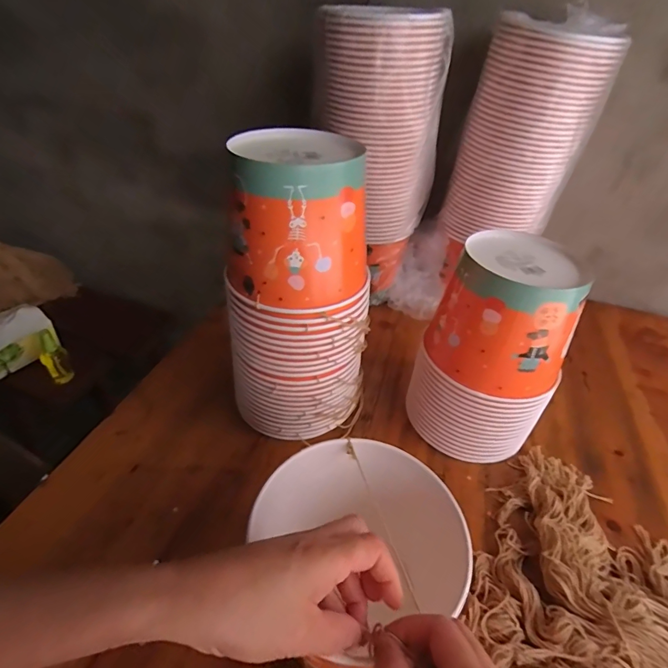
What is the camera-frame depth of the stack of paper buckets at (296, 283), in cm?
47.7
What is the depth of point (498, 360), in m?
0.435
